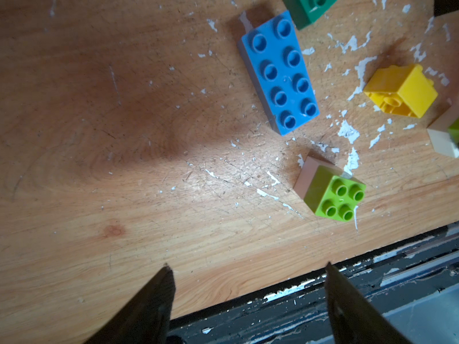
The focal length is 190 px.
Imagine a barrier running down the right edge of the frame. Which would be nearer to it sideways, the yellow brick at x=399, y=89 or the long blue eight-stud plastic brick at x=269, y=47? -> the yellow brick
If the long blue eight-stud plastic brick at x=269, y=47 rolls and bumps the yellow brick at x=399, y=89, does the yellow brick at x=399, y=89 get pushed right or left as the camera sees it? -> right
